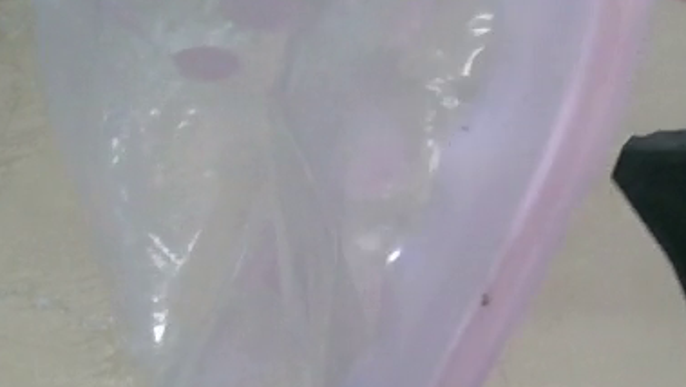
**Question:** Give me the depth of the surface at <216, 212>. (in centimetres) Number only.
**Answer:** 42.1

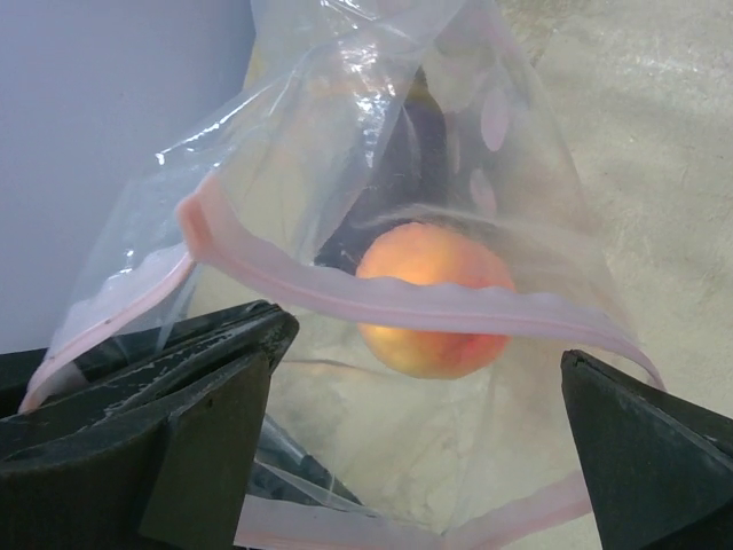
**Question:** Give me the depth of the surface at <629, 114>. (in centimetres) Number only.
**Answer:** 26.6

